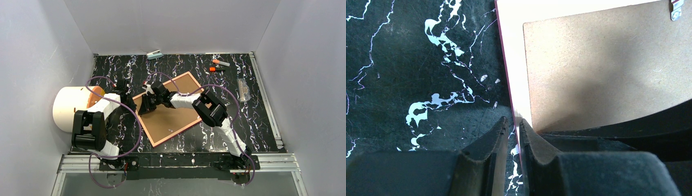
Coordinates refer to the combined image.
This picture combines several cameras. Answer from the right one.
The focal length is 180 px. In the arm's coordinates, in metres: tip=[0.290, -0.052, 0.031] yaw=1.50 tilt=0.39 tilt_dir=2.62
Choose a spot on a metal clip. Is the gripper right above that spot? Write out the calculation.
Metal clip: at (676, 10)
Going straight down, the gripper lands at: (510, 112)
Error right in the picture ≈ 0.132 m
Error up in the picture ≈ 0.083 m
Picture right, in the arm's axes = (cos(yaw), sin(yaw)) = (cos(1.50), sin(1.50)) = (0.071, 0.997)
Picture up, in the arm's axes = (-sin(yaw), cos(yaw)) = (-0.997, 0.071)
Move = error right × picture right + error up × picture up = 0.132 × (0.071, 0.997) + 0.083 × (-0.997, 0.071) = (-0.073, 0.137) m
Target = tip + move = (0.290, -0.052) + (-0.073, 0.137) = (0.217, 0.085) m
Distance to move = √((-0.073)² + 0.137²) = 0.155 m
Lined up (within 0.02 m)? 0.155 ≥ 0.02, so no
